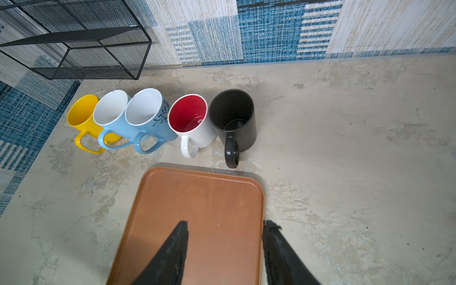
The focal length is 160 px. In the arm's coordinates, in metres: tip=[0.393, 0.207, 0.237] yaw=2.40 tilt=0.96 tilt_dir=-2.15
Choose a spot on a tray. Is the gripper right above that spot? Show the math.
Tray: pixel (219, 202)
Spot straight below the gripper: (251, 230)
Offset right in the picture ≈ -0.059 m
Offset up in the picture ≈ 0.045 m
Picture right, in the arm's axes = (cos(yaw), sin(yaw)) = (cos(2.40), sin(2.40)) = (-0.737, 0.675)
Picture up, in the arm's axes = (-sin(yaw), cos(yaw)) = (-0.675, -0.737)
Move = offset right × picture right + offset up × picture up = -0.059 × (-0.737, 0.675) + 0.045 × (-0.675, -0.737) = (0.013, -0.073) m
New position = tip + move = (0.393, 0.207) + (0.013, -0.073) = (0.406, 0.134) m
Length of the move = √(0.013² + (-0.073)²) = 0.074 m
Lined up (within 0.02 m)? 0.074 ≥ 0.02, so no
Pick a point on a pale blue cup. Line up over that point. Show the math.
Pale blue cup: pixel (148, 107)
Spot straight below the gripper: (251, 230)
Offset right in the picture ≈ -0.204 m
Offset up in the picture ≈ 0.229 m
Picture right, in the arm's axes = (cos(yaw), sin(yaw)) = (cos(2.40), sin(2.40)) = (-0.737, 0.675)
Picture up, in the arm's axes = (-sin(yaw), cos(yaw)) = (-0.675, -0.737)
Move = offset right × picture right + offset up × picture up = -0.204 × (-0.737, 0.675) + 0.229 × (-0.675, -0.737) = (-0.004, -0.306) m
New position = tip + move = (0.393, 0.207) + (-0.004, -0.306) = (0.389, -0.099) m
Length of the move = √((-0.004)² + (-0.306)²) = 0.306 m
Lined up before moving (within 0.02 m)? 0.306 ≥ 0.02, so no
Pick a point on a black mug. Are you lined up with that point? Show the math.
Black mug: pixel (231, 110)
Spot straight below the gripper: (251, 230)
Offset right in the picture ≈ -0.020 m
Offset up in the picture ≈ 0.208 m
Picture right, in the arm's axes = (cos(yaw), sin(yaw)) = (cos(2.40), sin(2.40)) = (-0.737, 0.675)
Picture up, in the arm's axes = (-sin(yaw), cos(yaw)) = (-0.675, -0.737)
Move = offset right × picture right + offset up × picture up = -0.020 × (-0.737, 0.675) + 0.208 × (-0.675, -0.737) = (-0.126, -0.167) m
New position = tip + move = (0.393, 0.207) + (-0.126, -0.167) = (0.267, 0.040) m
Length of the move = √((-0.126)² + (-0.167)²) = 0.209 m
Lined up (within 0.02 m)? 0.209 ≥ 0.02, so no
